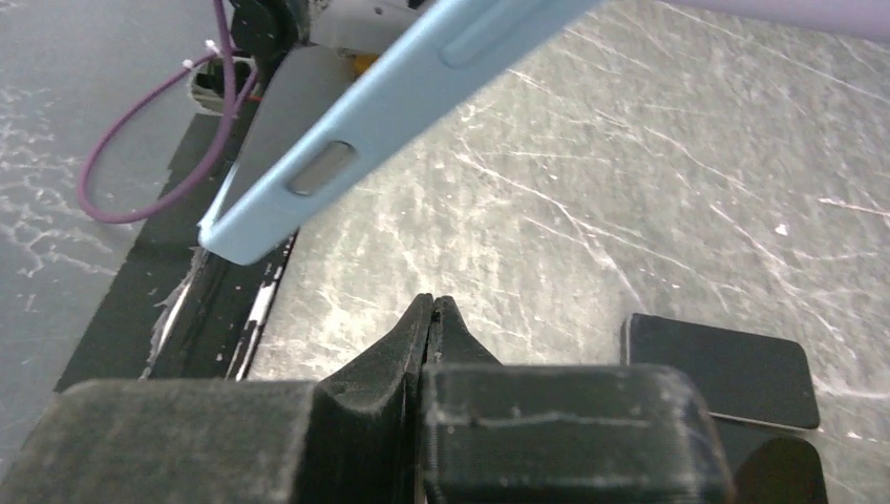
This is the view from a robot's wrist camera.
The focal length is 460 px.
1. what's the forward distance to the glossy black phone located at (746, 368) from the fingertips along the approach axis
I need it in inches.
3.0 inches.
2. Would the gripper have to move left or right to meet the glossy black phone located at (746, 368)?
Right.
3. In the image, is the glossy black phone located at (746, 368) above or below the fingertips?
Below.
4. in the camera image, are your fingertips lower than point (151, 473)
No.
